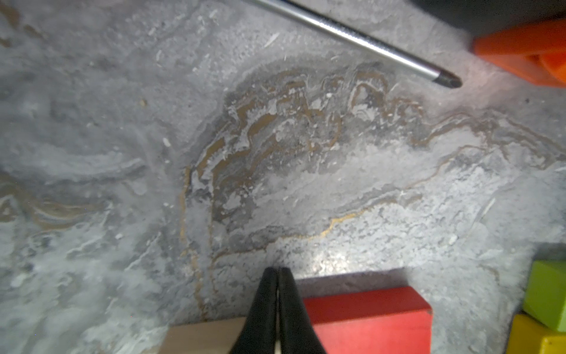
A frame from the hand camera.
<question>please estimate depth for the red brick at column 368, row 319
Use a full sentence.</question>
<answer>The camera is separated from the red brick at column 368, row 319 by 8.9 cm.</answer>
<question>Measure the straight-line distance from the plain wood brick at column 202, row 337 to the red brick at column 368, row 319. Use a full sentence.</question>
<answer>The red brick at column 368, row 319 lies at a distance from the plain wood brick at column 202, row 337 of about 7.5 cm.</answer>
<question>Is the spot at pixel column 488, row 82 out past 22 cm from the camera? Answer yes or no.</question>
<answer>No.</answer>
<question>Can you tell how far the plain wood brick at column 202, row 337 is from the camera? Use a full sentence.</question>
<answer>Along the camera's viewing axis, the plain wood brick at column 202, row 337 is 8.8 cm out.</answer>
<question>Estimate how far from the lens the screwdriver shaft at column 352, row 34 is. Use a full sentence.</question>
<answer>Along the camera's viewing axis, the screwdriver shaft at column 352, row 34 is 8.6 cm out.</answer>
